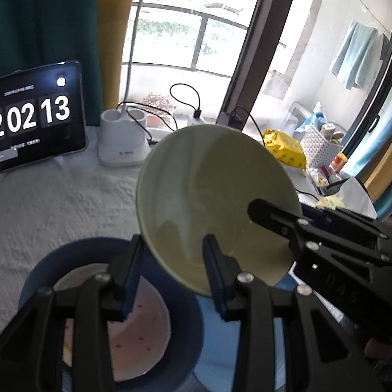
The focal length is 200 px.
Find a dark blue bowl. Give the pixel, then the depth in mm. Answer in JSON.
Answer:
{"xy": [44, 274], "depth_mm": 132}

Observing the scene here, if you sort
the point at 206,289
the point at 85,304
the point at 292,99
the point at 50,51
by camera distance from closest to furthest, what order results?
the point at 85,304, the point at 206,289, the point at 50,51, the point at 292,99

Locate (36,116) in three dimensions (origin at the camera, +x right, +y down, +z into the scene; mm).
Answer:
(-275, -141, 245)

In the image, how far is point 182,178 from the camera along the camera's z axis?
6.29 inches

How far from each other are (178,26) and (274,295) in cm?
200.0

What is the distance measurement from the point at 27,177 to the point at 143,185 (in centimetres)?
30.7

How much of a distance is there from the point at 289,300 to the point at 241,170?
11.6 centimetres

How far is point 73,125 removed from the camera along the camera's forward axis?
296mm

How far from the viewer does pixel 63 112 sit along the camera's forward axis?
0.275 meters

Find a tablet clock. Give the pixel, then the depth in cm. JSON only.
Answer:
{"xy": [24, 117], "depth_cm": 23.0}

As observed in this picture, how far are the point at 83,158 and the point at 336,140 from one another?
66.7cm

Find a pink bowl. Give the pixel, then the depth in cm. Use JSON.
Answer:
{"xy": [141, 338], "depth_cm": 16.9}

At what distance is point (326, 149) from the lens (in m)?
0.463

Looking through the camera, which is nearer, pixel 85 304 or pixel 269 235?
pixel 85 304

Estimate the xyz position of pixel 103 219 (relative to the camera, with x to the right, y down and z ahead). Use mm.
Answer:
(-136, 36, 269)

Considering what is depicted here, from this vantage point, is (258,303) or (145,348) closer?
(258,303)

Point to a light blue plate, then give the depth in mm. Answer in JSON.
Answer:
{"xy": [211, 354], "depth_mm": 185}

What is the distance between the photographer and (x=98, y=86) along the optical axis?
30.4cm

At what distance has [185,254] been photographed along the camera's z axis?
15.1 cm

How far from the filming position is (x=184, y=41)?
1441 mm

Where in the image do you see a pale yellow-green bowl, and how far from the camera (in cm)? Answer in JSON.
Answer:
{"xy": [206, 196], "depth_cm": 17.5}

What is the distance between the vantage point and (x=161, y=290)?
0.179 metres
